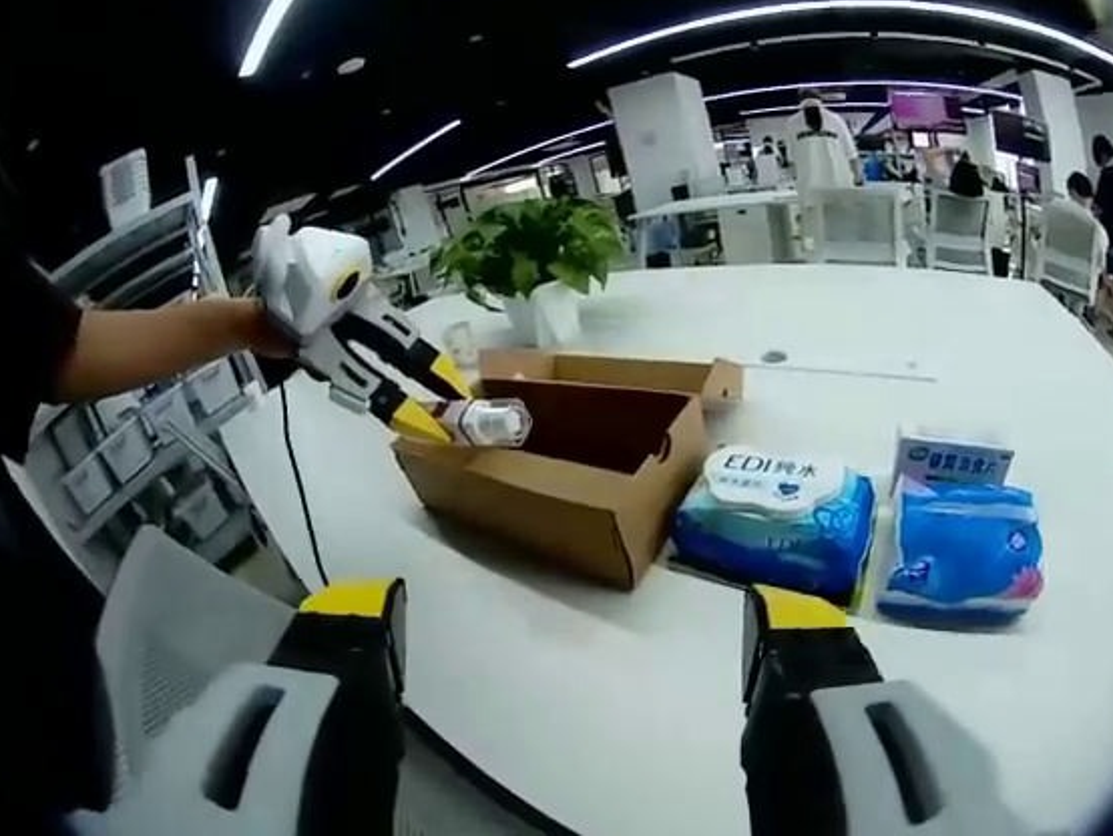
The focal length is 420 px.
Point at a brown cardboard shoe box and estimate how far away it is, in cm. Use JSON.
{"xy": [611, 455], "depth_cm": 44.7}
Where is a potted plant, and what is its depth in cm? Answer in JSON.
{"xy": [531, 254], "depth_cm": 75.0}
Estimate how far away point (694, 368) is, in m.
0.526
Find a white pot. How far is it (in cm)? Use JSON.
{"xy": [545, 322], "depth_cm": 82.8}
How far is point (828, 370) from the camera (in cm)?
50.4
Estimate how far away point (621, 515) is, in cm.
27.0
